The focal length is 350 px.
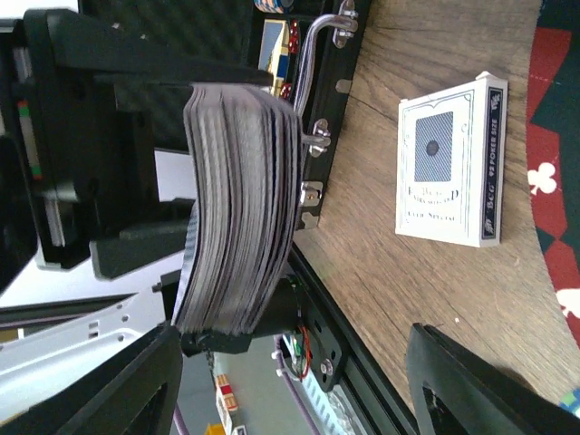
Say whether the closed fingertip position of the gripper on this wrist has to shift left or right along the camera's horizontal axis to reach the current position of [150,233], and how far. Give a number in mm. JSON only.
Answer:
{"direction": "left", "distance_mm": 61}

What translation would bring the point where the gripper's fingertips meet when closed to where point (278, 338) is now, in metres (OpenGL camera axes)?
(-0.014, -0.126, -0.373)

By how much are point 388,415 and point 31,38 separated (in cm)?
32.6

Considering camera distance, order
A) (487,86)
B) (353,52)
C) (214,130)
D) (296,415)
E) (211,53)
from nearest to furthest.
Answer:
1. (214,130)
2. (487,86)
3. (353,52)
4. (296,415)
5. (211,53)

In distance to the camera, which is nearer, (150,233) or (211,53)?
(150,233)

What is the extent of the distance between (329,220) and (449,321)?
159 millimetres

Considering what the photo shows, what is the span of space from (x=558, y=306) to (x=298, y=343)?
284 mm

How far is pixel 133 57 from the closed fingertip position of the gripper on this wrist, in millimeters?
113

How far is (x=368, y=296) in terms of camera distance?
0.306 m

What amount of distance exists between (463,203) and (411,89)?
10.2cm

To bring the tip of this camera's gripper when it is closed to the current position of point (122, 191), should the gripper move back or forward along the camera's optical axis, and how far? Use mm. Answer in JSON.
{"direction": "forward", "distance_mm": 65}

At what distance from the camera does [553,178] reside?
0.168 metres

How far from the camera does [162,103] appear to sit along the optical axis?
1.617 feet

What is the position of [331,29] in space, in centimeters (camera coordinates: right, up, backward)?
(3.5, 15.2, -28.3)

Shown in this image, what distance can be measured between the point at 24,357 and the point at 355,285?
30.4cm

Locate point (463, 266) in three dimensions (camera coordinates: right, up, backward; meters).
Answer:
(0.109, -0.031, -0.218)

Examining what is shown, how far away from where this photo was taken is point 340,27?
0.275m

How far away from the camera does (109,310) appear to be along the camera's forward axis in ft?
1.124

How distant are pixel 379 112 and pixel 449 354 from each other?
9.55 inches

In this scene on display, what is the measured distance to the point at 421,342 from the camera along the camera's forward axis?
0.090 m

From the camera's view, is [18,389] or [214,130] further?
[18,389]

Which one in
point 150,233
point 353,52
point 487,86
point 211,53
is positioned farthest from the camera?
point 211,53

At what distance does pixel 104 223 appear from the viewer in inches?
6.05

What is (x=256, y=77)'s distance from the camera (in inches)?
5.80

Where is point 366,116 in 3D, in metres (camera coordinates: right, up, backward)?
(0.067, 0.086, -0.300)

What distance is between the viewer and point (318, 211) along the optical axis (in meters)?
0.372

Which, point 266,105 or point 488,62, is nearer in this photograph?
point 266,105
